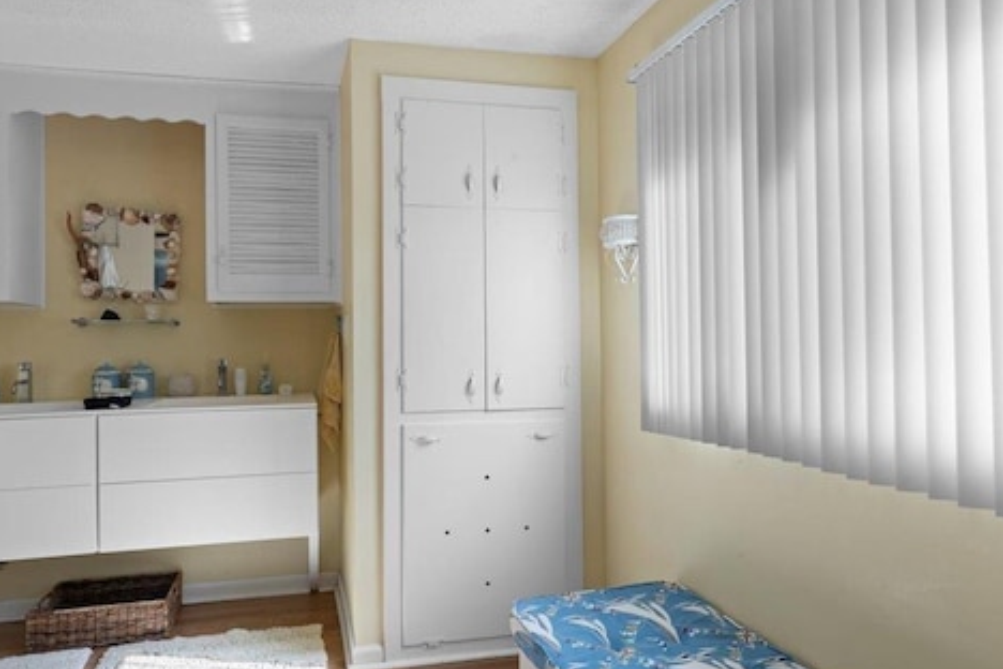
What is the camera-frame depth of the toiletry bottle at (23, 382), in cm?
312.1
